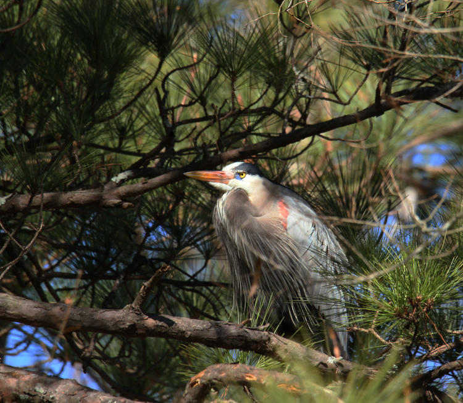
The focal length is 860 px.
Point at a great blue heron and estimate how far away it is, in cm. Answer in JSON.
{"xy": [279, 251], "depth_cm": 247.9}
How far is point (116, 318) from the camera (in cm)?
180.2
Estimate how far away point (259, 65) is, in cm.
215.8
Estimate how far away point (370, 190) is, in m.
2.316
